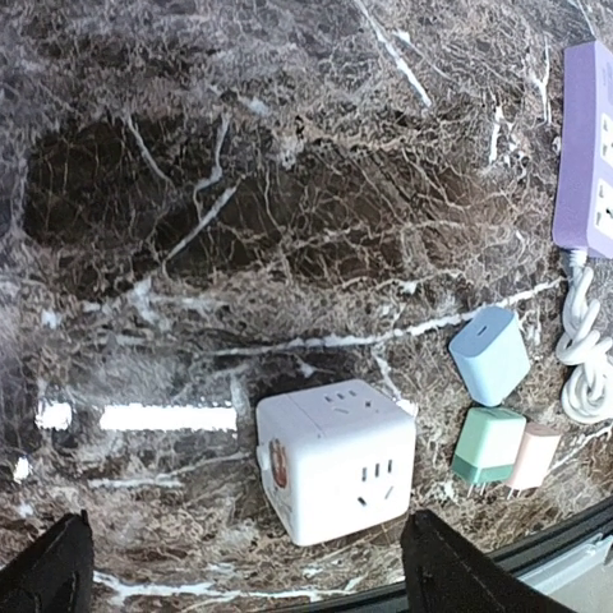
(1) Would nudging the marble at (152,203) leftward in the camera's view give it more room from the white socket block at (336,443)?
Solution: Yes.
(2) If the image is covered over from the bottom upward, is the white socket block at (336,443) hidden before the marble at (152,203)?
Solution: Yes.
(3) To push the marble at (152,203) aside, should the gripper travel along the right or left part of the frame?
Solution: Left.
